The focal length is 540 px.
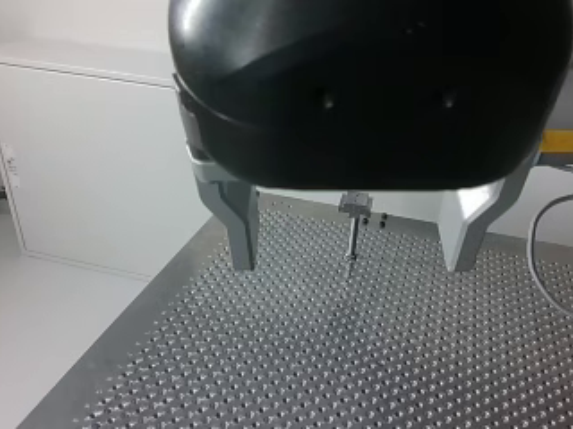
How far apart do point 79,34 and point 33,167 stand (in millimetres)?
461

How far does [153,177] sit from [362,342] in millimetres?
1178

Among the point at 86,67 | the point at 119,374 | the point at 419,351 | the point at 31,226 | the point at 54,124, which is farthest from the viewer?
the point at 31,226

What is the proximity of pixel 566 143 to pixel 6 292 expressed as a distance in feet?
6.197

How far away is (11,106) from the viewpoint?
1733mm

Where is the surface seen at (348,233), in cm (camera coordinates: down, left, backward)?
(3.1, -10.3, -90.1)

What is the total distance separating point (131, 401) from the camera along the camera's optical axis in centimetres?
57.7

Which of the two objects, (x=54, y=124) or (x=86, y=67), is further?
(x=54, y=124)

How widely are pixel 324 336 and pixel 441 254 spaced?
0.927 feet

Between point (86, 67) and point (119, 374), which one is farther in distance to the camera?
point (86, 67)

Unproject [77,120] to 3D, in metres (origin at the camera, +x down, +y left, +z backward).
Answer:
(-0.282, 0.627, -1.686)

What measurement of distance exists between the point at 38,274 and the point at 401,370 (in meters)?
1.673

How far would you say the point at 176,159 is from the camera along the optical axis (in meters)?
1.641

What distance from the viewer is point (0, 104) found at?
1.742m

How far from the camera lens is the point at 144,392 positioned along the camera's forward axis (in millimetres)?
589

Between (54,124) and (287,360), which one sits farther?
(54,124)

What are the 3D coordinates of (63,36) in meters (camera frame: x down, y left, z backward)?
(-0.589, 0.736, -1.867)

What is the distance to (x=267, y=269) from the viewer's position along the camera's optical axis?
0.800m

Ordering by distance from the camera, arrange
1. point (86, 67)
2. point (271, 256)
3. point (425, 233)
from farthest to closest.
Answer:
1. point (86, 67)
2. point (425, 233)
3. point (271, 256)

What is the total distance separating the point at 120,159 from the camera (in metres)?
1.706

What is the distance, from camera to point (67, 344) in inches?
65.79

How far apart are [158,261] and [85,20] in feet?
2.684

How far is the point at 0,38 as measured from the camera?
193.5cm
